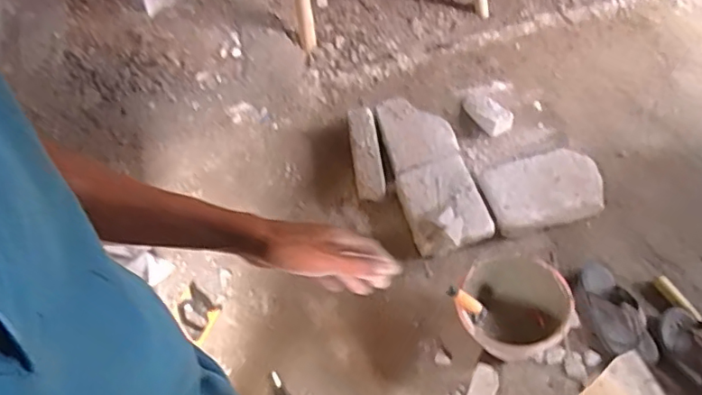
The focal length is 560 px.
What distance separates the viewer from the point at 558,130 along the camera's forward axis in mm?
1801

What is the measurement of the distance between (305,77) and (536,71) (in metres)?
0.83

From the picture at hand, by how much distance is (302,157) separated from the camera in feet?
5.99

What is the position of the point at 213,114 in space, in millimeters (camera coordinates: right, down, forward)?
(-482, -289, 1965)

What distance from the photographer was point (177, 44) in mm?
2301

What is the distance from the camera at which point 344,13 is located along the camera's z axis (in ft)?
7.92

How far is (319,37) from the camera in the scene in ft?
7.66

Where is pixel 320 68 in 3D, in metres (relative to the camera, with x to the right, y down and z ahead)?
(-0.116, -0.494, 2.157)

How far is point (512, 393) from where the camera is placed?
1.35 meters

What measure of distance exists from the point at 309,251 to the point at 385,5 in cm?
207.9

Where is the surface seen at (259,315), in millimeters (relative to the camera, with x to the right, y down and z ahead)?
(-247, 318, 1516)

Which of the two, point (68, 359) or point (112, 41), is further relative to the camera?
point (112, 41)

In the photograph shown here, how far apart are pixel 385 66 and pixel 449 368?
1.15 m

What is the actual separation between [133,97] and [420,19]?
46.81 inches

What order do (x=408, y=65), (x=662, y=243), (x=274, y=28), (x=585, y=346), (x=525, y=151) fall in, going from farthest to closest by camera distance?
(x=274, y=28) → (x=408, y=65) → (x=525, y=151) → (x=662, y=243) → (x=585, y=346)

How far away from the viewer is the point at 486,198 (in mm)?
1580

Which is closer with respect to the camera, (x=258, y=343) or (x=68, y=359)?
(x=68, y=359)

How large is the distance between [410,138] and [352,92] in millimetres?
354

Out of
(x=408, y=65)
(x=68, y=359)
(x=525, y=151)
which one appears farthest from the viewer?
(x=408, y=65)

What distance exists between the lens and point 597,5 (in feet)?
7.21

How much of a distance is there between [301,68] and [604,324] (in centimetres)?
136.2

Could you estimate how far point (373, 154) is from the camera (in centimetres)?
168.6

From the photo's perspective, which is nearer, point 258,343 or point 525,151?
point 258,343
